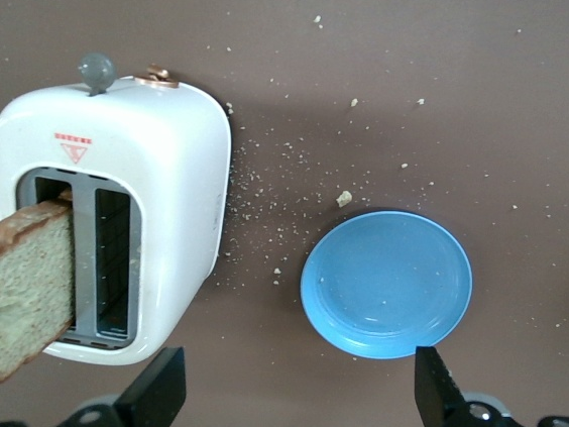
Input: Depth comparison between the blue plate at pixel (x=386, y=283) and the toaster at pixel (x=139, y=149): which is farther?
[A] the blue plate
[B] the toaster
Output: A
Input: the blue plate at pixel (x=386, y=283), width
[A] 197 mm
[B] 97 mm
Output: A
